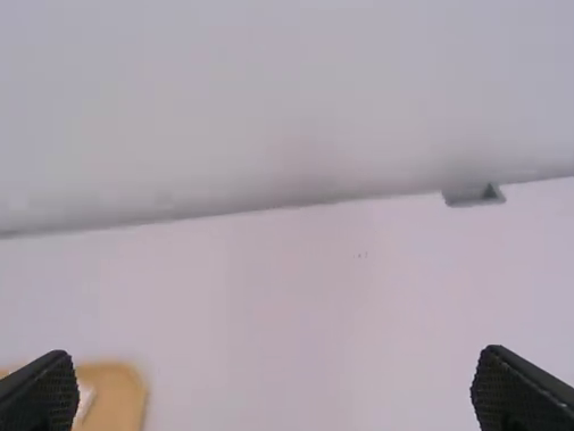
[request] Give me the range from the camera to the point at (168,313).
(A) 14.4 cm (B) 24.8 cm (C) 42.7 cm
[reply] C
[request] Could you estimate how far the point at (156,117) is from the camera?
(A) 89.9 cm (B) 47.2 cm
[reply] B
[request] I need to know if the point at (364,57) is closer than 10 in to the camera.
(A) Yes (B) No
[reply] B
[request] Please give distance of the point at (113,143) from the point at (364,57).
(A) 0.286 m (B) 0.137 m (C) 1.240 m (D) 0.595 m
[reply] A
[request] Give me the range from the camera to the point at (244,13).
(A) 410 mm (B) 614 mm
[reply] A
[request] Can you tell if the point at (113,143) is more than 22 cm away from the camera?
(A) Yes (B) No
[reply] A
